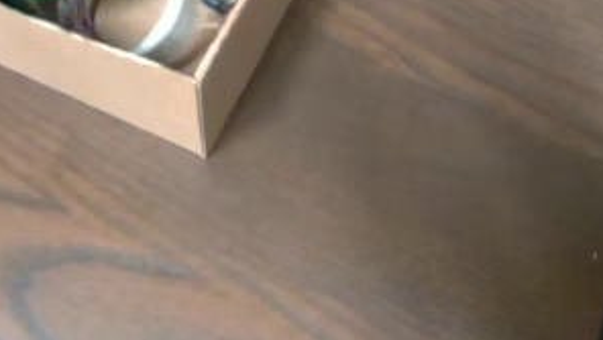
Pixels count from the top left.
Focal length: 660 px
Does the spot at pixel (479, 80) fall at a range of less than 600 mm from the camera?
Yes.
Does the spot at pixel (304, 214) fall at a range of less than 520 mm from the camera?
Yes.
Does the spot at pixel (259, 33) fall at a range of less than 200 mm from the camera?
No.
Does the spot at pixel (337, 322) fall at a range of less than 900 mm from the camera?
Yes.
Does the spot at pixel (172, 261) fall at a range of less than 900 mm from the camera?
Yes.
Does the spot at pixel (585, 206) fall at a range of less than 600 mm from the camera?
Yes.
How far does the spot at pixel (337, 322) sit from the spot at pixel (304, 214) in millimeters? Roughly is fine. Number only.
63
